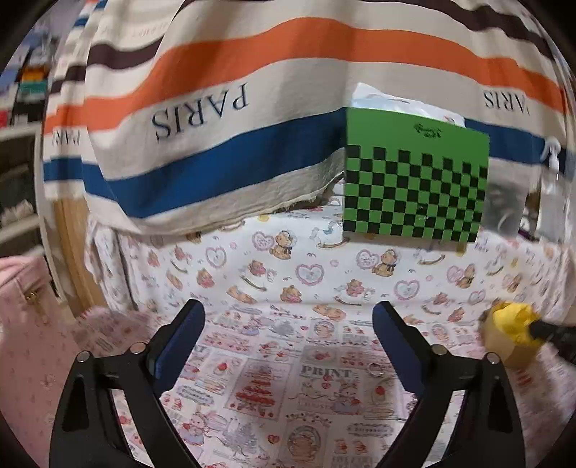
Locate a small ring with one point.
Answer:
[374,369]

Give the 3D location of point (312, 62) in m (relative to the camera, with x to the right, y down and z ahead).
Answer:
(0.031, -0.212, 0.200)

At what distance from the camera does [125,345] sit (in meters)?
0.225

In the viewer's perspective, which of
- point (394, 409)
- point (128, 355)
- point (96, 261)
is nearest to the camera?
point (128, 355)

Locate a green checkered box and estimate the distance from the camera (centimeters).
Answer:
(414, 180), 19.4 centimeters

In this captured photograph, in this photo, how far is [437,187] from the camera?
0.620 feet

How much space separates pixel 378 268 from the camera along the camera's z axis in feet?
0.841

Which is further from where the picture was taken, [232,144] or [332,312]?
[332,312]

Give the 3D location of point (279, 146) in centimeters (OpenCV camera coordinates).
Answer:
(-0.9, -11.0, 24.3)

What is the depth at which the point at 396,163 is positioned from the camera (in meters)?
0.193

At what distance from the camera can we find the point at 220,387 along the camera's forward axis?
18.8cm

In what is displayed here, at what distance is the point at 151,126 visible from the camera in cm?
19.3

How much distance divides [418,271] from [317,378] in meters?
0.179

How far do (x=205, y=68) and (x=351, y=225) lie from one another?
254 mm

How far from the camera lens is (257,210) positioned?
280mm

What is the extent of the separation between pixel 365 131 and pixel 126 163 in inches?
11.06

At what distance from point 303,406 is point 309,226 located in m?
0.201

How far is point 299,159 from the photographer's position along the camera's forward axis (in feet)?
0.860

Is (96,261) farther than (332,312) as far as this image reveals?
Yes
